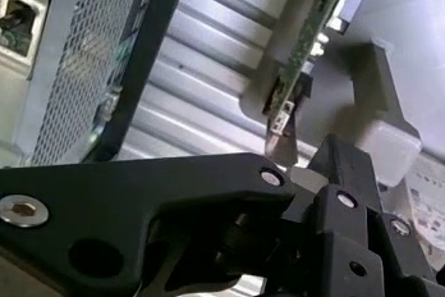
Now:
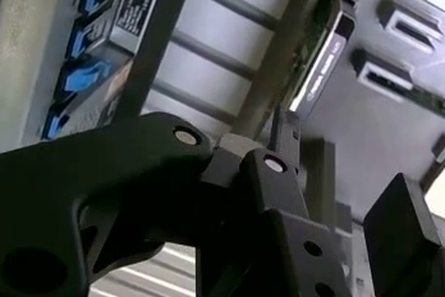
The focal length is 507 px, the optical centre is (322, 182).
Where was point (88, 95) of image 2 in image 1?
out of view
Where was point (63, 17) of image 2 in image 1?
out of view
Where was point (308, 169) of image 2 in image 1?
[354, 78]
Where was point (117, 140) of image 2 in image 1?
on the gripper
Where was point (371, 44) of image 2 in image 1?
out of view
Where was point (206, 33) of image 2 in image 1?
out of view
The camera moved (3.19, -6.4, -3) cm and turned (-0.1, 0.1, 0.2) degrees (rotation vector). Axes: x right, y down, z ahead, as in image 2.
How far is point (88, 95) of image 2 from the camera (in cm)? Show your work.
Same point in image 1: out of view, so can't triangulate
Depth ~ 26.3 cm
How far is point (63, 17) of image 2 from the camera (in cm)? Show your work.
Same point in image 1: out of view, so can't triangulate
Depth ~ 17.8 cm
